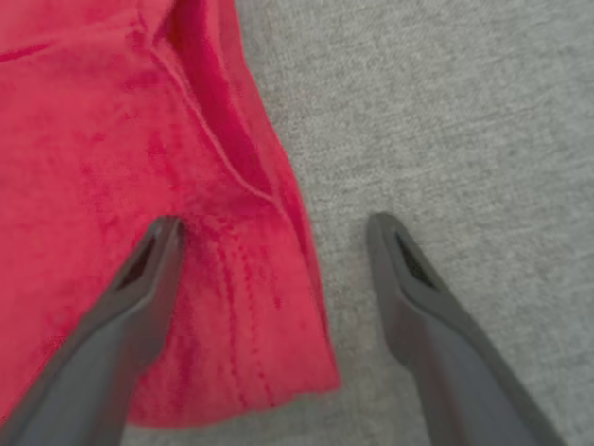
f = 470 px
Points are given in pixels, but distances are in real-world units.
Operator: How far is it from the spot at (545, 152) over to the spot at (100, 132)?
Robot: 9.8 centimeters
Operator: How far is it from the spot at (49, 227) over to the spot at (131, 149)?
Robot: 2.6 centimeters
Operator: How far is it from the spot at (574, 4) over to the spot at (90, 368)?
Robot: 12.5 centimeters
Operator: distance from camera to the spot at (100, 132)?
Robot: 10.6 centimeters
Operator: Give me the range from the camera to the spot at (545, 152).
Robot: 10.0 centimeters
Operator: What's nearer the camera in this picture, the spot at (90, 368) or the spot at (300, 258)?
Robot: the spot at (90, 368)
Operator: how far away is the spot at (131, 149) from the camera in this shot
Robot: 10.5 centimeters
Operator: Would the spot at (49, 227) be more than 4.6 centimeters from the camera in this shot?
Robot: yes
